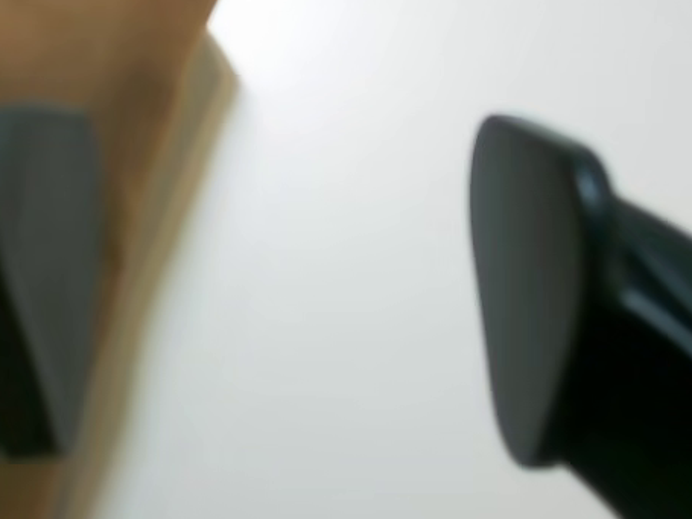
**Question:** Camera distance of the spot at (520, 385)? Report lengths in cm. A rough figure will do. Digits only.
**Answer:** 9

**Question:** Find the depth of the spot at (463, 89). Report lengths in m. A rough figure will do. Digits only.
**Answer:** 0.23

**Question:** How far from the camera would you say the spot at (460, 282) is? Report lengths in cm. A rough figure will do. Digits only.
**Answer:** 21

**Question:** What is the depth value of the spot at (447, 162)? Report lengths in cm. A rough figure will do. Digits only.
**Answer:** 22

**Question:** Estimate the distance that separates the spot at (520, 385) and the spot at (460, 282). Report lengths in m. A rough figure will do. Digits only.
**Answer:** 0.12

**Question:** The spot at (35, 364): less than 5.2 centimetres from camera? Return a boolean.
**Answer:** False

